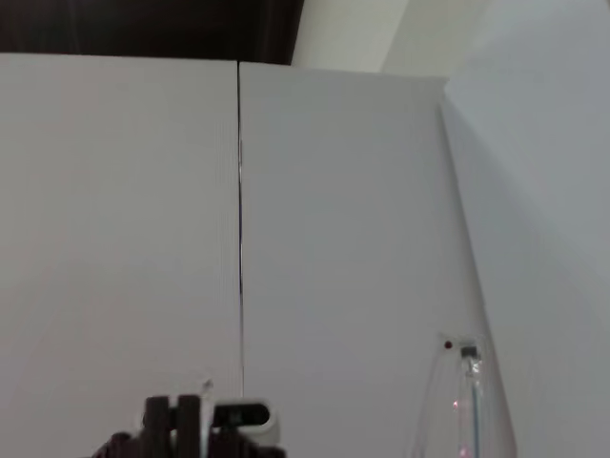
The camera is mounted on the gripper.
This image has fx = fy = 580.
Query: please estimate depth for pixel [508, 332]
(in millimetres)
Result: 806 millimetres
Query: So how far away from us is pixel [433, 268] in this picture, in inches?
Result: 34.7 inches
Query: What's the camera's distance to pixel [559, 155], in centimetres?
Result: 67.7 centimetres
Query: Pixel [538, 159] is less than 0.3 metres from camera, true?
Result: no
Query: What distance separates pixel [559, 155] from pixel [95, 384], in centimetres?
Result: 63.2 centimetres
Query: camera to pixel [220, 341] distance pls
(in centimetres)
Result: 78.6 centimetres
